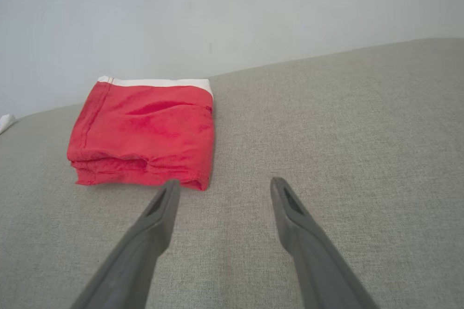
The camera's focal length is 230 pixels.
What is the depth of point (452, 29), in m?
0.45
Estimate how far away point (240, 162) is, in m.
0.24
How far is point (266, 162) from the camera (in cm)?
23.1
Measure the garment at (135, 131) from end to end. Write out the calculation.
True size ≈ 16.6 cm
Edge pixels: (73, 128), (213, 135)
Size in pixels = √((213 - 73)² + (135 - 128)²) = 140 px
